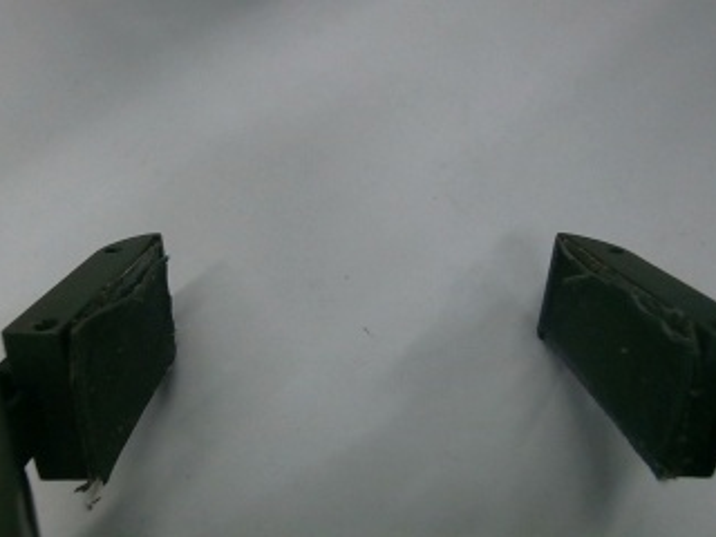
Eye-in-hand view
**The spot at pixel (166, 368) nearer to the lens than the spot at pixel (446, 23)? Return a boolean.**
true

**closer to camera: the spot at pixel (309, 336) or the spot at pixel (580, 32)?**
the spot at pixel (309, 336)

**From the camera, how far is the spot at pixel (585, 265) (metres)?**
0.084 meters

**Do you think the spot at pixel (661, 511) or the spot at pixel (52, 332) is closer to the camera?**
the spot at pixel (52, 332)

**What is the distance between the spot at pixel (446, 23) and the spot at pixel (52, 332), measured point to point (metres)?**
0.139 meters

